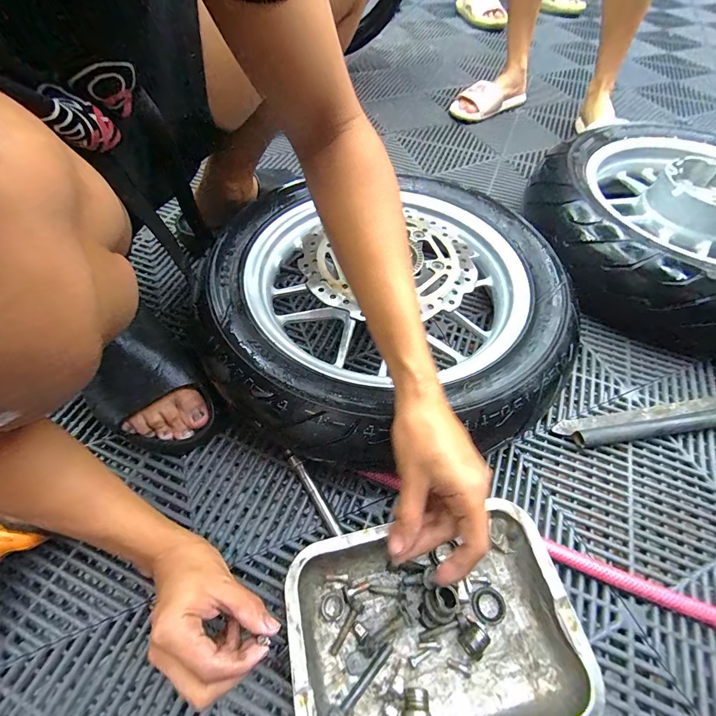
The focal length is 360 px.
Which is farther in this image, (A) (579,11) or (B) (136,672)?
(A) (579,11)

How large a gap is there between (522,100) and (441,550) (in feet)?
3.858

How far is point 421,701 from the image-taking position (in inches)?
12.27

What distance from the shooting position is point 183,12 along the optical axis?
0.335 meters

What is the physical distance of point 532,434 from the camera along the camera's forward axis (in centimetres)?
47.4

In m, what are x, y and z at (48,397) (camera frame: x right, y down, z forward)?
(-0.125, 0.016, 0.145)

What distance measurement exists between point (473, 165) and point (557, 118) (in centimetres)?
36.1

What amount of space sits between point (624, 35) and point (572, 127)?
7.52 inches

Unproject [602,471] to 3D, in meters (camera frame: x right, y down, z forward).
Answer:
(0.305, 0.141, 0.448)

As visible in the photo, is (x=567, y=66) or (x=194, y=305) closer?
(x=194, y=305)

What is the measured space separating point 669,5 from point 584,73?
0.984 m

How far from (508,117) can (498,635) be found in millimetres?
1147

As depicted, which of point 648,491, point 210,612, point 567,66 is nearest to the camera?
point 210,612

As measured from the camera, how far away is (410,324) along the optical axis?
0.963ft

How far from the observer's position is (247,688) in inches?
13.04

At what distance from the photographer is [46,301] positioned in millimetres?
123

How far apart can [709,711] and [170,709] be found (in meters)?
0.493

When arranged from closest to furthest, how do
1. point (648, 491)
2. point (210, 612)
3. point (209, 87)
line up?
1. point (210, 612)
2. point (209, 87)
3. point (648, 491)

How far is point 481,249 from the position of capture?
0.552m

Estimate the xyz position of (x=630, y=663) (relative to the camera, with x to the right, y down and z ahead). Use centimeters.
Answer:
(26.1, 29.4, 34.5)

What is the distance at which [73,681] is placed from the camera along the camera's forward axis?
33.3 centimetres

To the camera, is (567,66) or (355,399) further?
(567,66)

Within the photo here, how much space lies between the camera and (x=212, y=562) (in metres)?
0.320
